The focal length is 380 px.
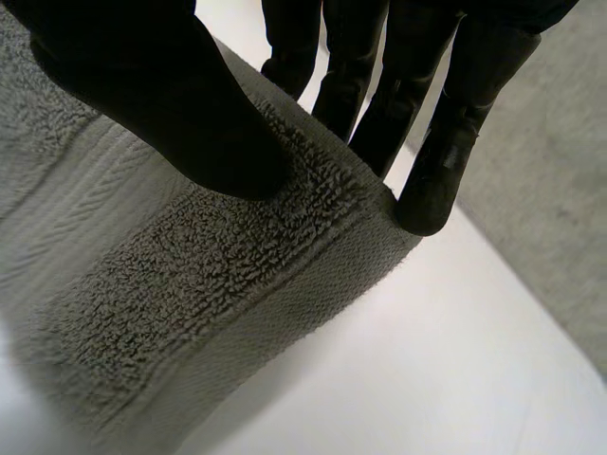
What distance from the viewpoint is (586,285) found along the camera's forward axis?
20.74 inches

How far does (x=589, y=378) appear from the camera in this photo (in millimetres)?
512

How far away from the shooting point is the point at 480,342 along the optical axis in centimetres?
42.1

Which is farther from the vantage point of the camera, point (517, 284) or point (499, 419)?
point (517, 284)

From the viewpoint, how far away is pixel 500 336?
45.3 cm

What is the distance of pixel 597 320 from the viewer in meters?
0.526

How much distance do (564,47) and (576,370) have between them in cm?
43.6

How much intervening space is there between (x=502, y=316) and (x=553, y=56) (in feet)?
1.170

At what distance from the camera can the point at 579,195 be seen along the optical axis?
1.679ft

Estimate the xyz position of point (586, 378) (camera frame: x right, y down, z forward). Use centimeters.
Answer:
(39.3, 21.2, 50.7)

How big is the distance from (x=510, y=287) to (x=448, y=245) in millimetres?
129

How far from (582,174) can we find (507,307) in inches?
8.21

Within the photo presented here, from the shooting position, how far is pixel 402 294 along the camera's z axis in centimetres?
39.0

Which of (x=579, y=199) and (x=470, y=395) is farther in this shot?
(x=579, y=199)

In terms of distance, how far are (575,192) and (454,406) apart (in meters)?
0.362

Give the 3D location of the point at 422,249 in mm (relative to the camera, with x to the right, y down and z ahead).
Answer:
(152, 32, 464)

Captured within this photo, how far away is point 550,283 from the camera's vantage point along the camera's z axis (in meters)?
0.554

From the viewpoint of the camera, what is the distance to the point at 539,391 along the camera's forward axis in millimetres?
434

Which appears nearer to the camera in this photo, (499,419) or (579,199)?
(499,419)

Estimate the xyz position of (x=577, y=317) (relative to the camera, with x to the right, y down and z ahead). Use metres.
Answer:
(0.404, 0.135, 0.540)

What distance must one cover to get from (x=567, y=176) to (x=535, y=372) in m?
0.269
